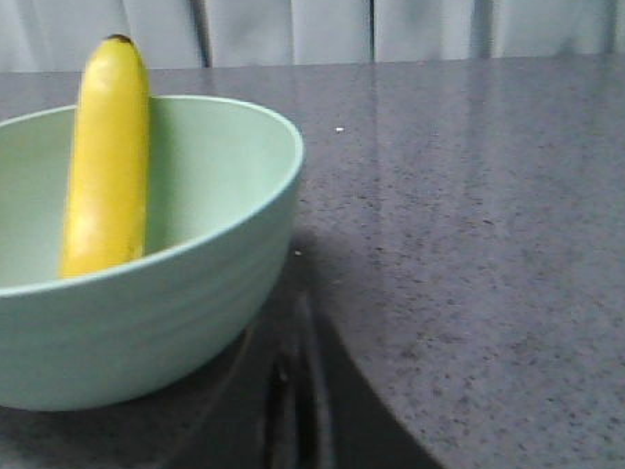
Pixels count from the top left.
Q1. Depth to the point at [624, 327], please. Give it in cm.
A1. 32.9 cm.

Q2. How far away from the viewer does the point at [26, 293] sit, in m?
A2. 0.213 m.

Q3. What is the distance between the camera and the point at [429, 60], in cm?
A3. 74.0 cm.

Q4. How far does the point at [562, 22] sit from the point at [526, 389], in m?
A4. 0.509 m.

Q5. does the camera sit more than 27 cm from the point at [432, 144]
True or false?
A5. True.

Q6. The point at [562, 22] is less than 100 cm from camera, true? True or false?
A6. True.

